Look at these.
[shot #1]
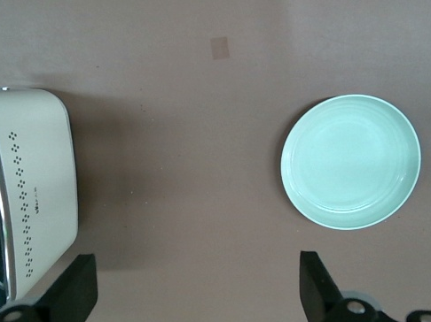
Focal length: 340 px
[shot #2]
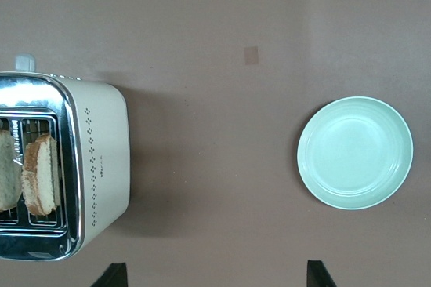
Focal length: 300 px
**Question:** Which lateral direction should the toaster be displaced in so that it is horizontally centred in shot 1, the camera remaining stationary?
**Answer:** Right

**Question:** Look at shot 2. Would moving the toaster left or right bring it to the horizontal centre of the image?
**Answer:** Right

